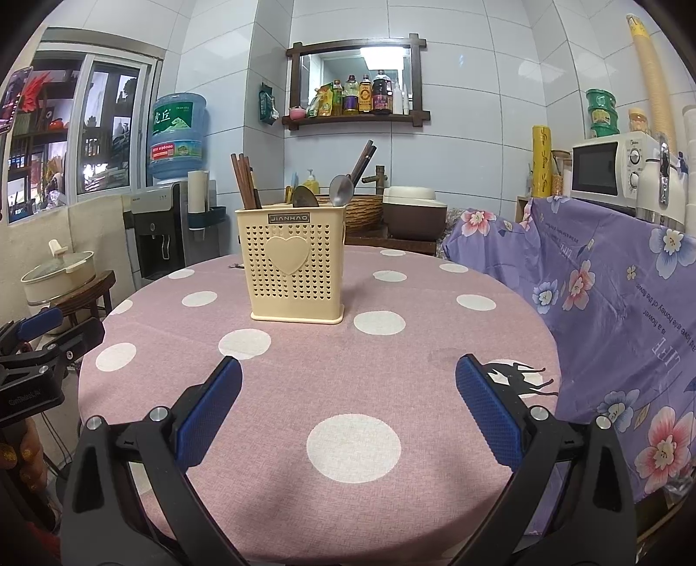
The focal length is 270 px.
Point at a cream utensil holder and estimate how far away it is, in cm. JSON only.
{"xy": [291, 248], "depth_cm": 32.6}
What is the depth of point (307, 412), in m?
0.21
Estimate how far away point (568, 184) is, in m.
0.79
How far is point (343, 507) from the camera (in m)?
0.12
